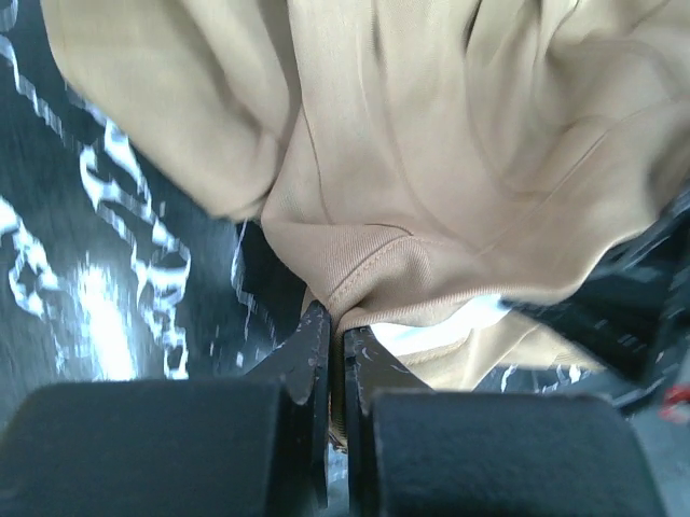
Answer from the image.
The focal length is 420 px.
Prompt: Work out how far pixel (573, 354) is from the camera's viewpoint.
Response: 25.9 cm.

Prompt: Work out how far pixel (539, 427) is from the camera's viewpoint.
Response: 3.2 cm.

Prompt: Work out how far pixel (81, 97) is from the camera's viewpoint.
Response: 18.7 cm.

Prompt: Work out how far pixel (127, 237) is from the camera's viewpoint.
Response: 19.6 cm.

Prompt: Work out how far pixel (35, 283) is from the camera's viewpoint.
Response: 18.5 cm.

